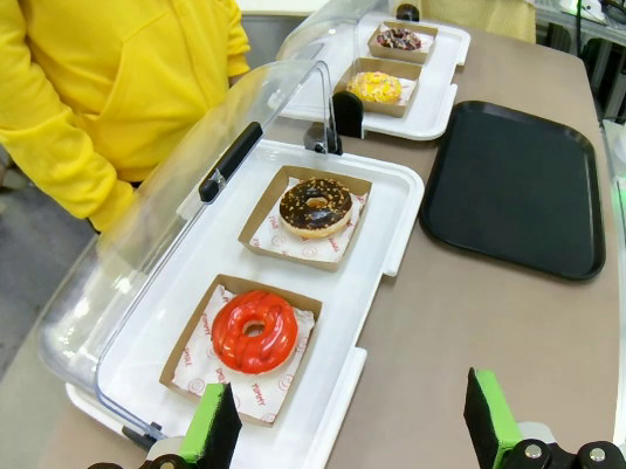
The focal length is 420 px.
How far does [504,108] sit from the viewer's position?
68.5cm

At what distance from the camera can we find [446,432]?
37.0 centimetres

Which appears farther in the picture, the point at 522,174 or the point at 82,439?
the point at 522,174

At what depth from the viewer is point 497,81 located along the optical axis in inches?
30.33

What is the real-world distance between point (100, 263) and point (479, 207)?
0.47 metres

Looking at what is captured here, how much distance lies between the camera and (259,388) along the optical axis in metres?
0.41

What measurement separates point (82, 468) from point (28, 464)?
1358 millimetres

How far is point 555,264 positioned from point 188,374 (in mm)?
464

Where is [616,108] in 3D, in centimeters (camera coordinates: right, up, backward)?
(148.8, 66.9, -166.1)

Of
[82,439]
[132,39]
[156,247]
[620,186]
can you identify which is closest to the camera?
[156,247]

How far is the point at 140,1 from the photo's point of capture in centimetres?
50.0

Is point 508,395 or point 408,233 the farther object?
point 408,233

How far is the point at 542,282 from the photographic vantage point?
1.539ft

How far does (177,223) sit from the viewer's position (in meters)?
0.33

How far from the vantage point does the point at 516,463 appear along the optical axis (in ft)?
0.26

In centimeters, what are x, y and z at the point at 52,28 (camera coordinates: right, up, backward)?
(-33.9, 27.6, -43.3)

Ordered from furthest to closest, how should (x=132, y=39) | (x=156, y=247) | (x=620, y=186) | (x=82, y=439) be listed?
(x=620, y=186)
(x=132, y=39)
(x=82, y=439)
(x=156, y=247)

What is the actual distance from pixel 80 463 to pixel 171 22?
600 millimetres

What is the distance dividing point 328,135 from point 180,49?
27.0cm

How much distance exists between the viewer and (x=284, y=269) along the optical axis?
0.51m

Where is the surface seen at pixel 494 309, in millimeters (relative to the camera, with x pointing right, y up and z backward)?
(210, -84, -452)

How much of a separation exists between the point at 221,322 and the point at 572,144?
63.7cm
